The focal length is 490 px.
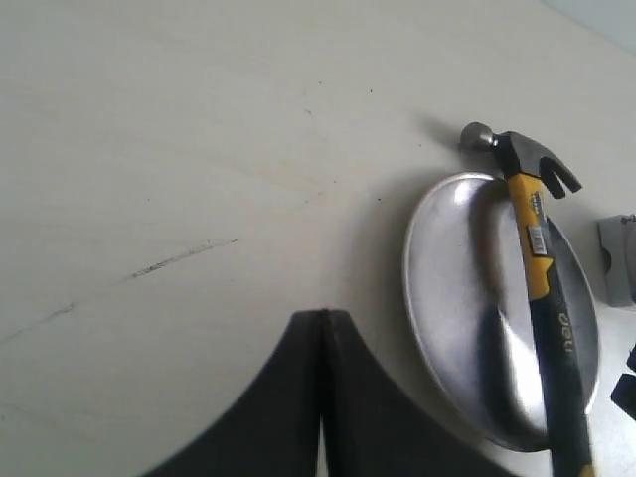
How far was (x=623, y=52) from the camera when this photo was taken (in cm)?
58.8

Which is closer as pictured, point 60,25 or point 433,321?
point 60,25

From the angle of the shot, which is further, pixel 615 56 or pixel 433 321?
pixel 615 56

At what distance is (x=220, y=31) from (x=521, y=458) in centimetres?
35.7

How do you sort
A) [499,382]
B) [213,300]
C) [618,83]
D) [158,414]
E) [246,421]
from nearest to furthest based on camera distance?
[246,421] → [158,414] → [213,300] → [499,382] → [618,83]

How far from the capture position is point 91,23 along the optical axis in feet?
0.937

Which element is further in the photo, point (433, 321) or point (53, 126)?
point (433, 321)

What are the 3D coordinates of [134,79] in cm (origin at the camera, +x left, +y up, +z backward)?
(10.6, 8.0, -28.8)

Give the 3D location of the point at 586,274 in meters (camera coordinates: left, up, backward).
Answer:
(-0.238, -0.051, -0.435)

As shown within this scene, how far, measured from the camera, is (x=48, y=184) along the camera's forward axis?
24.9 cm

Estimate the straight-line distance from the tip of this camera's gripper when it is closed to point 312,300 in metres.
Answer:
0.182

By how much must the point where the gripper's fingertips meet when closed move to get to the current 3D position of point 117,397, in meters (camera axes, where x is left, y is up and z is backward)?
(0.097, -0.055, -0.117)

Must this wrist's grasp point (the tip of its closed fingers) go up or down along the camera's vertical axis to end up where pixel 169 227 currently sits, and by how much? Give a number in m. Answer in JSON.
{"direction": "up", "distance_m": 0.026}

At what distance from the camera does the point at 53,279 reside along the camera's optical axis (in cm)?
23.8

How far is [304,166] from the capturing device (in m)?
0.325

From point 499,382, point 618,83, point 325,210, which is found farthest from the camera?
point 618,83

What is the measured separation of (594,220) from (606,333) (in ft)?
0.345

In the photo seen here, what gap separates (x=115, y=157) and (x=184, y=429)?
147mm

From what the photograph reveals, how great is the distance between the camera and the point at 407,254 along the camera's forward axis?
33.3 cm

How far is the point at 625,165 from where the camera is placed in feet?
1.700

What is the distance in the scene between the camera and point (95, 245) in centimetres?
25.1

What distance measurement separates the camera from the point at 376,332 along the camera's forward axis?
31.5 cm

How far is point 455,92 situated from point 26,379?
1.201 feet

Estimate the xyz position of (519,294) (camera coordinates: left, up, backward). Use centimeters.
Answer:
(-15.9, -6.1, -38.5)

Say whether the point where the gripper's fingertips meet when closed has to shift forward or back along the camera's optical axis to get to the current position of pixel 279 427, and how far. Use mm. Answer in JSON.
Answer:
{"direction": "back", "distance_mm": 50}

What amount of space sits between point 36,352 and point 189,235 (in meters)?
0.091

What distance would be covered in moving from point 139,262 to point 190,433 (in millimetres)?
90
